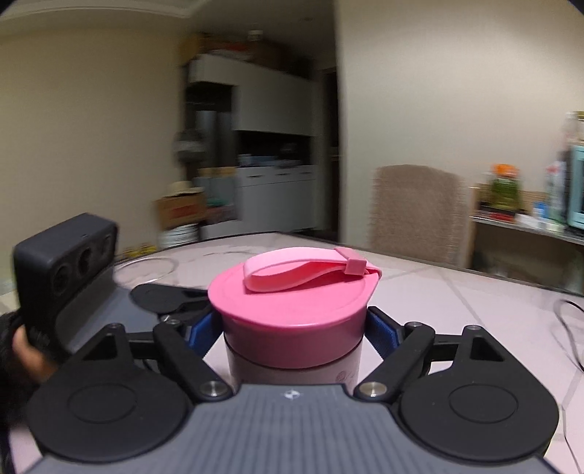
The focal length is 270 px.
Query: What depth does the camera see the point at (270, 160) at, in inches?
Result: ~108.3 in
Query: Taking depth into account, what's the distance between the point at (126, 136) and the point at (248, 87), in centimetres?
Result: ~123.0 cm
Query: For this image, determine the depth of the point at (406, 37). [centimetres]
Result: ~100.9 cm
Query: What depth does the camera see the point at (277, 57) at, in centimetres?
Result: ~240.3 cm
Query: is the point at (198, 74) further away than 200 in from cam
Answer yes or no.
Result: no
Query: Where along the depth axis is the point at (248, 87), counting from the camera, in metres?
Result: ~2.275 m
